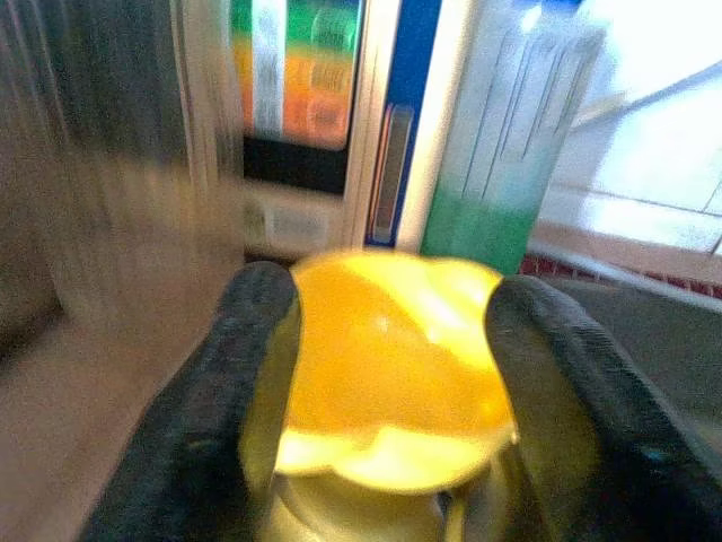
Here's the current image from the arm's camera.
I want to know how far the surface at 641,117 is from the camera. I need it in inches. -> 15.2 inches
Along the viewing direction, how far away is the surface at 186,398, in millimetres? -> 61 millimetres
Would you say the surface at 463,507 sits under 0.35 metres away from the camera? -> yep
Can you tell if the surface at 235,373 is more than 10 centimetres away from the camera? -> nope
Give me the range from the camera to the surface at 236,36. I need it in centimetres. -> 21.6 centimetres
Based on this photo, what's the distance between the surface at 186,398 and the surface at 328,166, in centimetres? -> 19.9 centimetres
